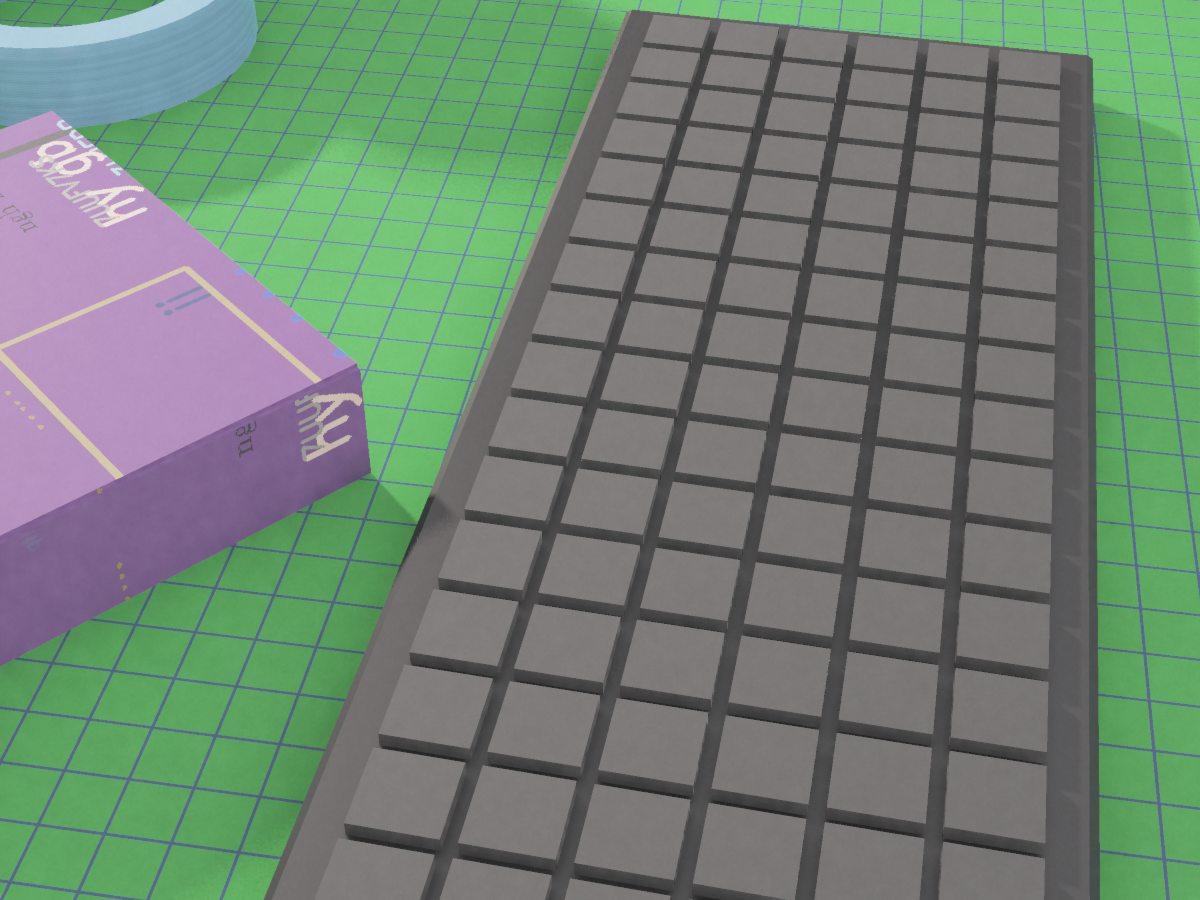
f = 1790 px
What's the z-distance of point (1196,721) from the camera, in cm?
32.8 centimetres.

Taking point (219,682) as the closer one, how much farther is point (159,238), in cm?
5.9 centimetres.

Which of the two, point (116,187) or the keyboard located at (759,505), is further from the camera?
Point (116,187).

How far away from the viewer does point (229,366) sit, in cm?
35.9 centimetres.

